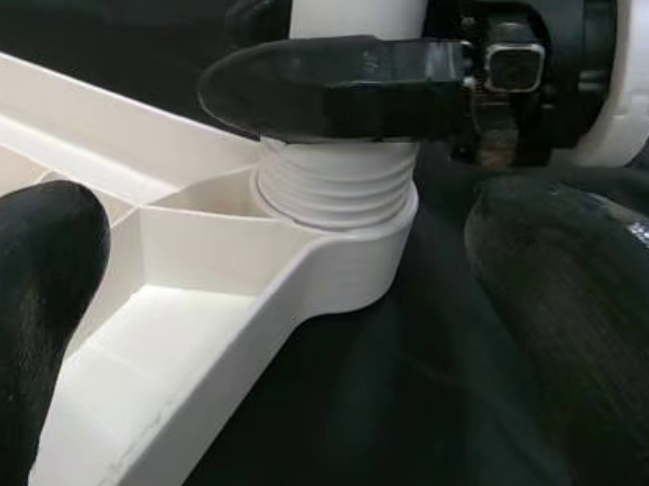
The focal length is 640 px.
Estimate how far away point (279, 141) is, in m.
0.174
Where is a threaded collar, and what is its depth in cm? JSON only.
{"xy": [339, 185], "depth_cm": 17.6}
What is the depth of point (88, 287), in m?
0.091
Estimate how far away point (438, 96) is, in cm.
14.7
